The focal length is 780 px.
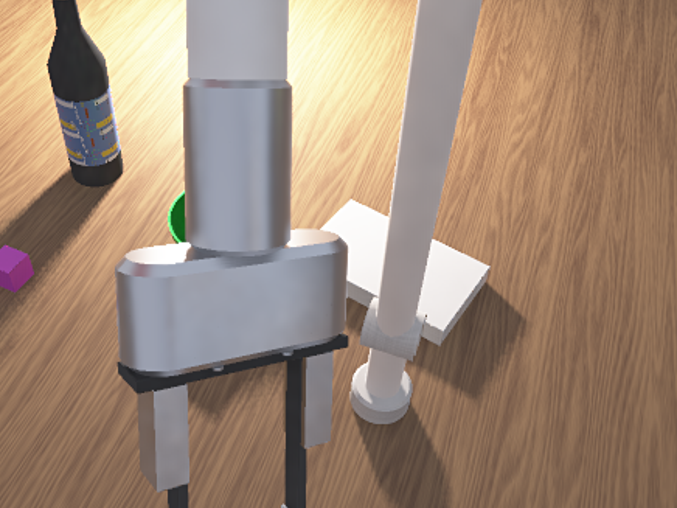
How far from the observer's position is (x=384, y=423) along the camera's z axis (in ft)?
2.898

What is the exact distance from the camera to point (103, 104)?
3.425 feet

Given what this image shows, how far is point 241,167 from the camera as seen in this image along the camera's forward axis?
0.303 meters

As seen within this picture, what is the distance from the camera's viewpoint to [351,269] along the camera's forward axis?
1011 millimetres

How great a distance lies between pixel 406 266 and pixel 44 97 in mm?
839

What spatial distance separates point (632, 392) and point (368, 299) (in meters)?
0.337

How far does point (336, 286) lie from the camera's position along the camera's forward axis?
1.137 ft

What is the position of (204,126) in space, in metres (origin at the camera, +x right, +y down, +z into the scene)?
(-0.053, -0.050, 0.301)

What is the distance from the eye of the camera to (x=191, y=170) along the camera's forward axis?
12.22 inches

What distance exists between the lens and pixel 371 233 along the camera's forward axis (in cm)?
105.9

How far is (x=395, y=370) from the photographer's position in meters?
0.836

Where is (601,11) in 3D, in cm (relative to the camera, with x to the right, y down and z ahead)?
(52.9, -48.8, 158.9)

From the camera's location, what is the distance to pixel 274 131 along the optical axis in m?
0.306

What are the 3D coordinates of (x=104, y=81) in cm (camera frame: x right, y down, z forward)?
(-31.3, -23.0, 102.9)
